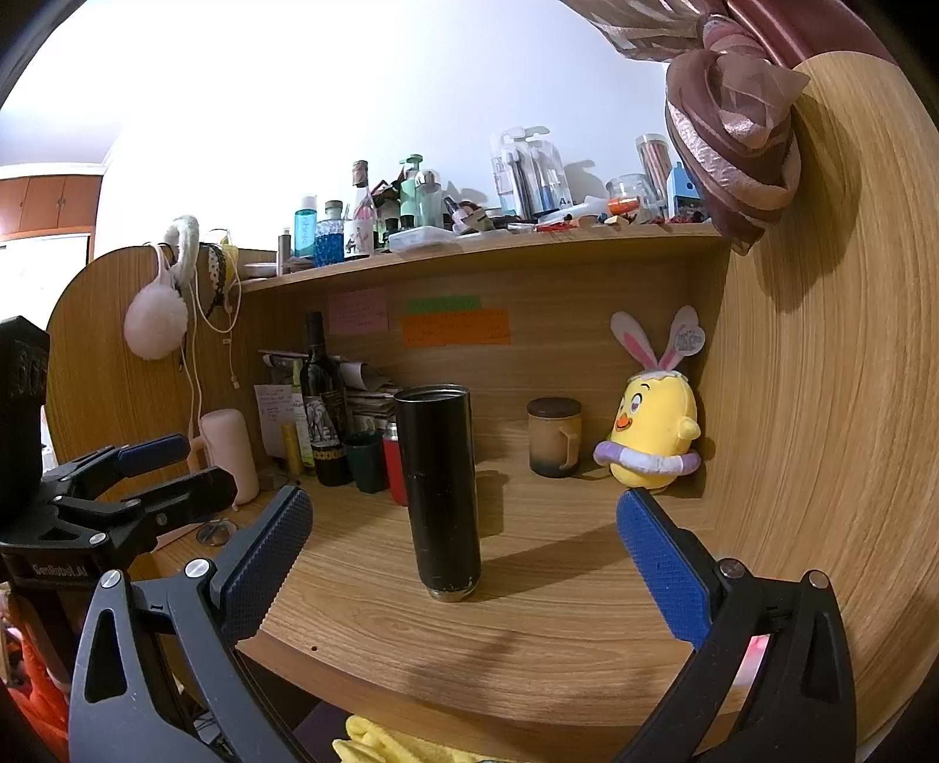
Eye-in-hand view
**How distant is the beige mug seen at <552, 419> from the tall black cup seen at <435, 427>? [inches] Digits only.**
12.3

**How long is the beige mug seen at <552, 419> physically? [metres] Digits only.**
0.131

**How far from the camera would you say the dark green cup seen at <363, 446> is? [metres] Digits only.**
0.532

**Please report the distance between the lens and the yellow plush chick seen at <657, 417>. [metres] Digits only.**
0.439

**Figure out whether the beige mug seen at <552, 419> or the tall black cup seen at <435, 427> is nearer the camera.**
tall black cup

